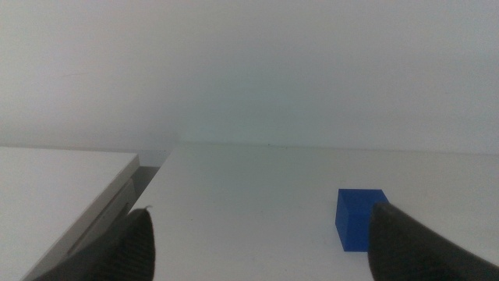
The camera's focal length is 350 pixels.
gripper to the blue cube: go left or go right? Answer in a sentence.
I'd say right.
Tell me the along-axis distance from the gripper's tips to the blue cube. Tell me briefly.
About 25.1 centimeters.
